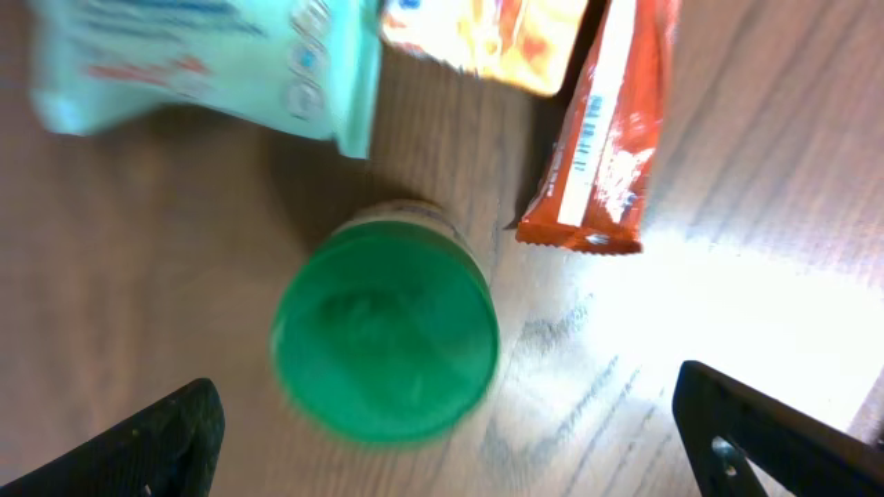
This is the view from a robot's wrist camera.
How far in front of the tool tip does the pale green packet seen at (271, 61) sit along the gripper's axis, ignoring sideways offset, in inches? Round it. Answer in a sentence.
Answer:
Along where the gripper points, the separation between its tips and the pale green packet seen at (271, 61) is 4 inches.
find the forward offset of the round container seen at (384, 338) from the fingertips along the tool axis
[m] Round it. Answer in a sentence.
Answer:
The approach-axis offset between the TCP and the round container seen at (384, 338) is 0.04 meters.
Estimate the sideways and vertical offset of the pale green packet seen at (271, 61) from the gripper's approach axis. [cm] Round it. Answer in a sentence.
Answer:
Aligning the claw with the pale green packet seen at (271, 61) in the gripper's frame takes 6 centimeters to the left and 7 centimeters up.
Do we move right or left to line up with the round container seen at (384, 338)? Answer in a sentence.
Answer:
With the gripper as reference, the round container seen at (384, 338) sits to the left.
